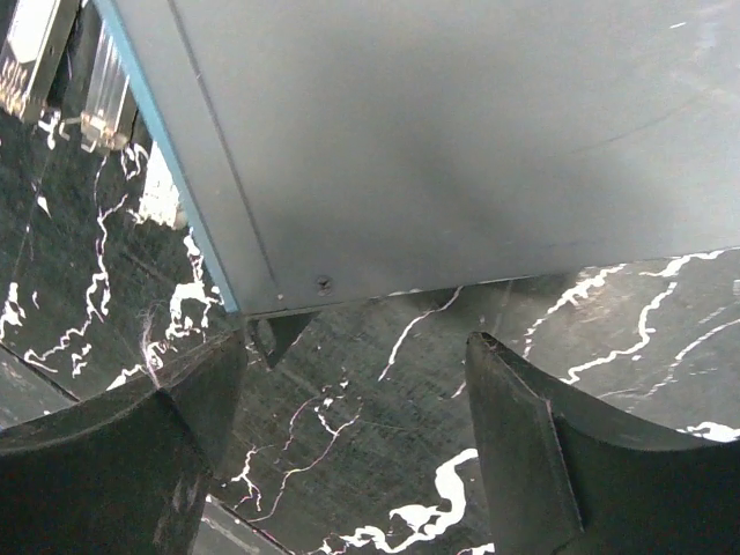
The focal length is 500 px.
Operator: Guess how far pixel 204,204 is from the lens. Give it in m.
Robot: I'd estimate 0.138 metres.
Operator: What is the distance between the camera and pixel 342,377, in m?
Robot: That's 0.206 metres.
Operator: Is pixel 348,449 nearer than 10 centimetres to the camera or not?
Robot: No
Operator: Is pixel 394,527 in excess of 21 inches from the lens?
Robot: No
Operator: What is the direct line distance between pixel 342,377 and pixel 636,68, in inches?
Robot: Somewhere around 5.9 inches.
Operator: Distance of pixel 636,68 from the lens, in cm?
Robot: It's roughly 9.6 centimetres from the lens.
